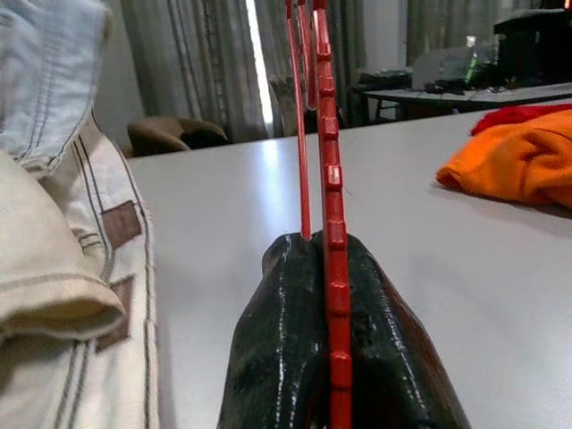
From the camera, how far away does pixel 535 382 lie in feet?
0.55

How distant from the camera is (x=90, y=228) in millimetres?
221

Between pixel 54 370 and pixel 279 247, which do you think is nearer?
pixel 279 247

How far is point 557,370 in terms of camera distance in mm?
173

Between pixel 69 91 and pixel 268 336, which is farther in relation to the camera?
pixel 69 91

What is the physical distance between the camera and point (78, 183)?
8.96 inches

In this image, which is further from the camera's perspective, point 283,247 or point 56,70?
point 56,70

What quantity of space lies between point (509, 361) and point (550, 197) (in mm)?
212

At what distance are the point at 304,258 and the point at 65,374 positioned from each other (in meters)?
0.13

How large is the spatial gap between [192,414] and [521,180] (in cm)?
34.3

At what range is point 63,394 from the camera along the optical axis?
0.14 meters

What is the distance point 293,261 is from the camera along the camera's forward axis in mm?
72

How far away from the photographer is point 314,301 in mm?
65

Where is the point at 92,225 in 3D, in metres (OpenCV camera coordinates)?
(-0.119, 0.009, 0.222)

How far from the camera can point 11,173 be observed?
17.9 centimetres

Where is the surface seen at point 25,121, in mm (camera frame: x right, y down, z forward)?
(-155, -53, 215)

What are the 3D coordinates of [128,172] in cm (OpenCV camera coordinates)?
(-11.0, -2.7, 25.3)

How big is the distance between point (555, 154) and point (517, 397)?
9.96 inches

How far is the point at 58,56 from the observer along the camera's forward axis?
0.22 m

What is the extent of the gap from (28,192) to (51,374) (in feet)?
0.28

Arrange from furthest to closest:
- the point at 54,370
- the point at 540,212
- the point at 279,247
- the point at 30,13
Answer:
the point at 540,212 → the point at 30,13 → the point at 54,370 → the point at 279,247

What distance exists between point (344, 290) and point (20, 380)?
6.11 inches

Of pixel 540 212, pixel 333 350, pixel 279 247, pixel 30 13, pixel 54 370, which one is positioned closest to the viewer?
pixel 333 350
